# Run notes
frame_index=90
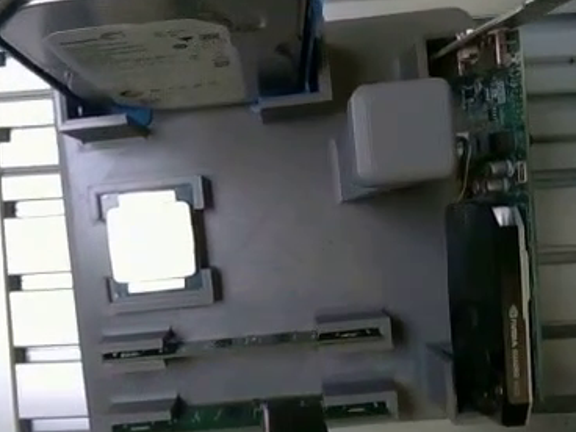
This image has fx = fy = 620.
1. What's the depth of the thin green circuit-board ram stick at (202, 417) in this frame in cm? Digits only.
30.3
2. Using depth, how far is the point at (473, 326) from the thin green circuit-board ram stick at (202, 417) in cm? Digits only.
13.8
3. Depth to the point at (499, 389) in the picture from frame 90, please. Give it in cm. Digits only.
25.2
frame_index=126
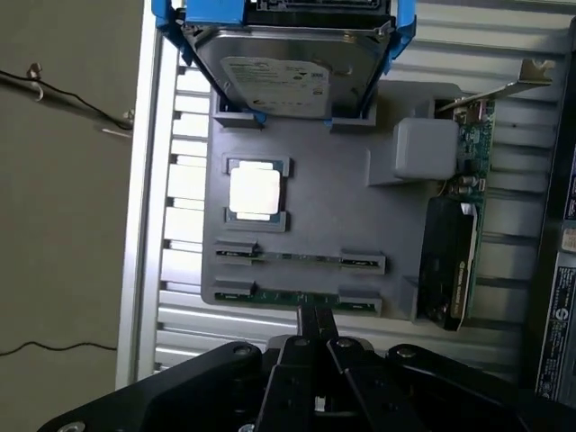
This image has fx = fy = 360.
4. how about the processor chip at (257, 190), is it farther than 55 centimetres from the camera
no
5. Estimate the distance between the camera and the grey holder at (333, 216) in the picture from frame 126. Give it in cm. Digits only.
31.3
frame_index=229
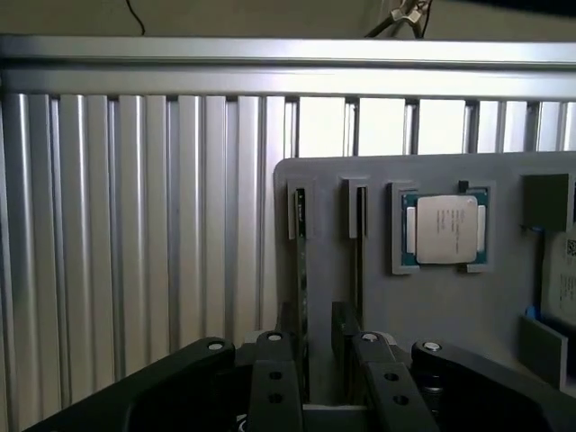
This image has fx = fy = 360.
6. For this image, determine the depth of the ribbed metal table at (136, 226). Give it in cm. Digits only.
24.2
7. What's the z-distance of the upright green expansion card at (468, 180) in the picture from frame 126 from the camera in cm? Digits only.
24.0
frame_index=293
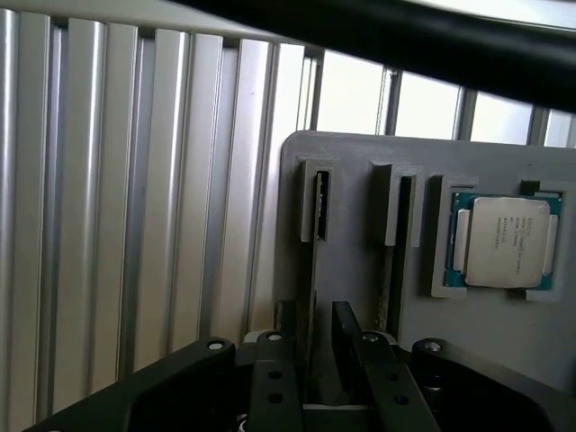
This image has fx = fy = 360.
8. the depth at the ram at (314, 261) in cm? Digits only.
15.3
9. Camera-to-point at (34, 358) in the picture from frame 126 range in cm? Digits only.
131.3
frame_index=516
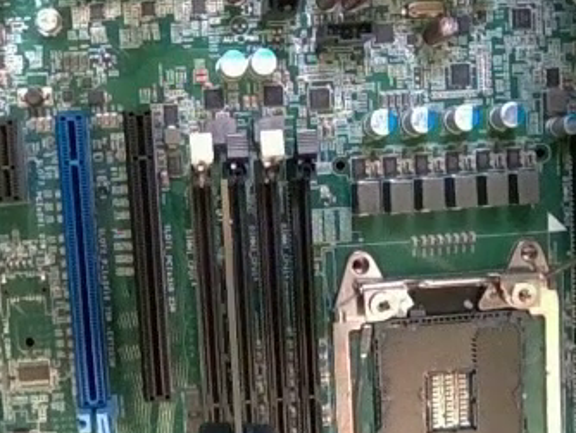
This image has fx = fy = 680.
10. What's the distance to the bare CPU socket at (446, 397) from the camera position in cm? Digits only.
23.2
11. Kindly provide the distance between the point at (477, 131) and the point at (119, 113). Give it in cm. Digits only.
11.5
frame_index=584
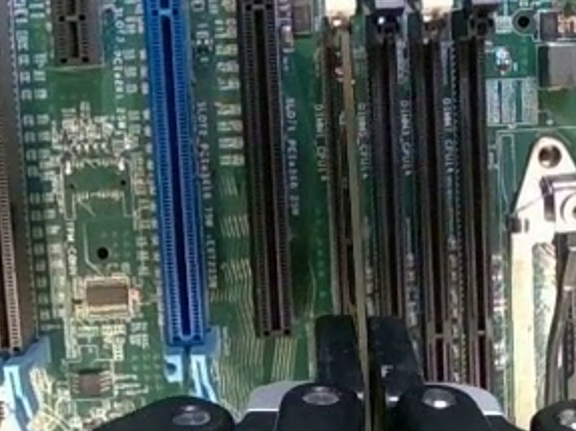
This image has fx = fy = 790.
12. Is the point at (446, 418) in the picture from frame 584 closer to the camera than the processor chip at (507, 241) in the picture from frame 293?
yes
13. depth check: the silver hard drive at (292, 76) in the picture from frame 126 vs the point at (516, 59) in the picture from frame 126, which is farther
point at (516, 59) in the picture from frame 126
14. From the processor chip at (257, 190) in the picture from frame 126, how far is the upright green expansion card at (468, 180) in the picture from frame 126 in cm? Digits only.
16.2
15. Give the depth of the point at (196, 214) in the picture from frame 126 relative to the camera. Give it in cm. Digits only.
32.8
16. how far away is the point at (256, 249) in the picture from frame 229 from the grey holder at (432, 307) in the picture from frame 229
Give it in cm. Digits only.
12.4
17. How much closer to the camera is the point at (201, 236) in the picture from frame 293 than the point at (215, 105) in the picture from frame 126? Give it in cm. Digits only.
9.9
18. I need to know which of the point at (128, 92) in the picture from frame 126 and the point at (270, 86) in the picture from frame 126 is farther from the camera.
point at (128, 92) in the picture from frame 126
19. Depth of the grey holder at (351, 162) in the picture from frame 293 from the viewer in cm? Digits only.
17.2
